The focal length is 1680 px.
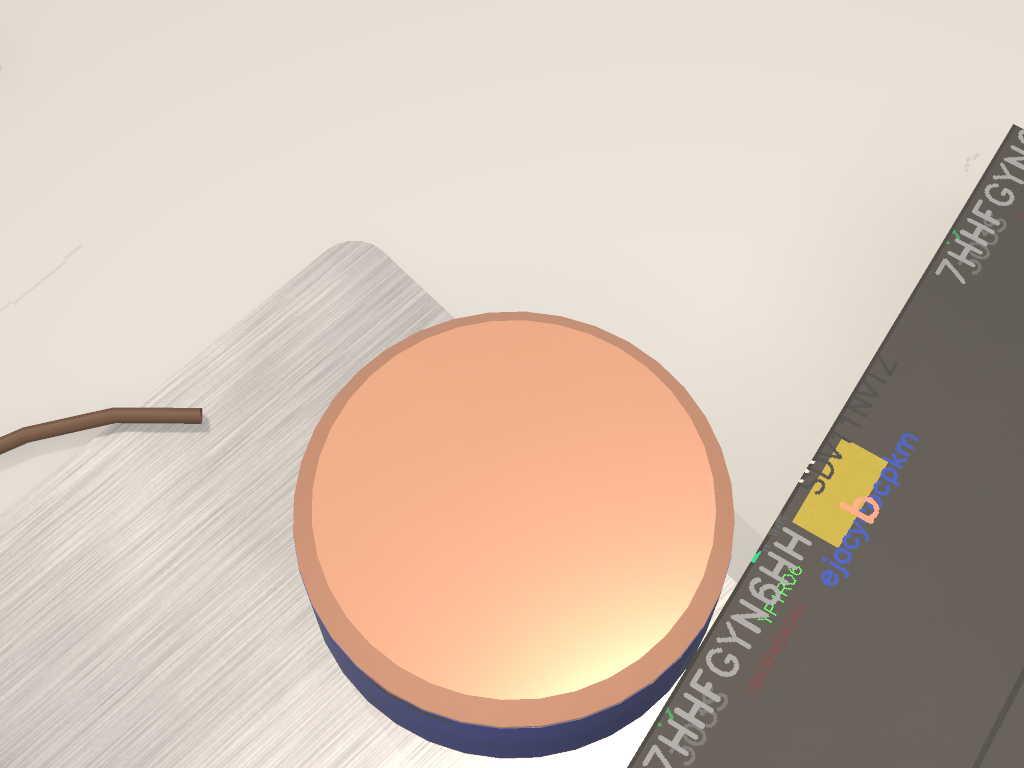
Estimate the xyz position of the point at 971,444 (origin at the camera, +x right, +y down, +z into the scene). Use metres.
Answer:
(0.090, 0.012, 0.328)

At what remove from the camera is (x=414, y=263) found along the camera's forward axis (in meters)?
0.382

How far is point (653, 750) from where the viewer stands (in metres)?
0.303

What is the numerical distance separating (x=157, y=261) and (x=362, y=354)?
0.175 ft

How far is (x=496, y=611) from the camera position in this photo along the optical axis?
0.310 m

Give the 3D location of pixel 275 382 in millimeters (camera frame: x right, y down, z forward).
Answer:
(-52, 0, 368)

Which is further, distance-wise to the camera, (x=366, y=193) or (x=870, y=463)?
(x=366, y=193)

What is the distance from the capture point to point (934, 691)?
308 mm

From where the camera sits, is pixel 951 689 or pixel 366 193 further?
pixel 366 193

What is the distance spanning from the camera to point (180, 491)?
357 mm

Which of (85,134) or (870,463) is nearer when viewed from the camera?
(870,463)

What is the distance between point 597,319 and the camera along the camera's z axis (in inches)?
14.80

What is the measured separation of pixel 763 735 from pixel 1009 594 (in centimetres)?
5.5

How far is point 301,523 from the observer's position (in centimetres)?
32.0

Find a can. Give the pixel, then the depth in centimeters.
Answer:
(513,532), 31.7 centimeters

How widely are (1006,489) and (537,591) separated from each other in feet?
0.307

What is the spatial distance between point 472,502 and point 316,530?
3.0 cm

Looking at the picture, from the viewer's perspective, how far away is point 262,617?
346 millimetres
